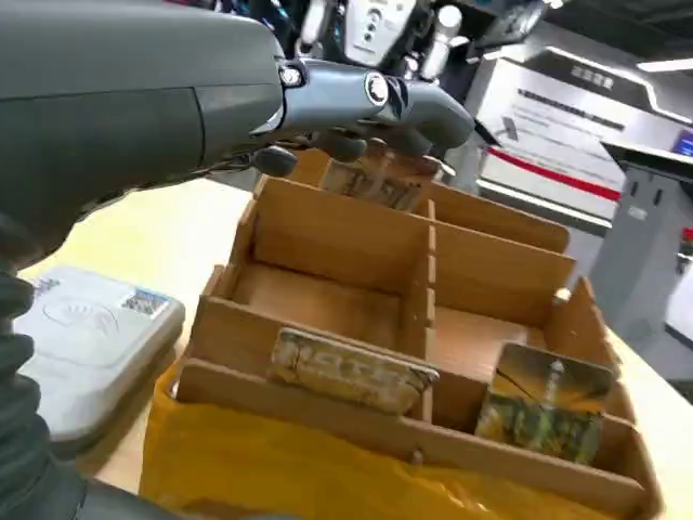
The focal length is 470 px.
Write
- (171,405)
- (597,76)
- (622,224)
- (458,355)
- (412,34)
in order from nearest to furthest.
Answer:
(171,405) → (458,355) → (622,224) → (412,34) → (597,76)

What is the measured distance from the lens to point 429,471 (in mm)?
182

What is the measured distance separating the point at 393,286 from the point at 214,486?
0.156 metres

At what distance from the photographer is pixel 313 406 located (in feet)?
0.577

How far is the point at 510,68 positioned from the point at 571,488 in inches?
190.38

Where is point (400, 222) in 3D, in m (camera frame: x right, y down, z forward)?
(0.031, -0.022, 0.271)

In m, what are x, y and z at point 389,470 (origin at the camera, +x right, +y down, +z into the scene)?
(0.017, 0.082, 0.179)

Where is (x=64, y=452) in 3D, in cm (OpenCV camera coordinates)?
(-11.7, 8.0, 19.1)

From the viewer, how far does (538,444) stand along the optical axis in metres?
0.201

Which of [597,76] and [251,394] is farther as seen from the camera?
[597,76]

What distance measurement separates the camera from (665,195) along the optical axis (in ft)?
4.040

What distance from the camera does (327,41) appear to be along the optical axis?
6.610 ft

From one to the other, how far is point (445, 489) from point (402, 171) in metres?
0.155

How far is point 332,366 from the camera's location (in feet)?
0.533

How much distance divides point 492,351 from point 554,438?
79mm

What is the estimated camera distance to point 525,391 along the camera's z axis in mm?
200

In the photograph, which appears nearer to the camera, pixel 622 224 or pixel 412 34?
pixel 622 224

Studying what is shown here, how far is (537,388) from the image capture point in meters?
0.201

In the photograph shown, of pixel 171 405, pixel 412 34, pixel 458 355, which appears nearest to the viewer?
pixel 171 405

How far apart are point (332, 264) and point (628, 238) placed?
1324 millimetres

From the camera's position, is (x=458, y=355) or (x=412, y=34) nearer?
(x=458, y=355)

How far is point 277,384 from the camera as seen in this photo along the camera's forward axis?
17.5 cm

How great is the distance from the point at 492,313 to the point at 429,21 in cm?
187.9
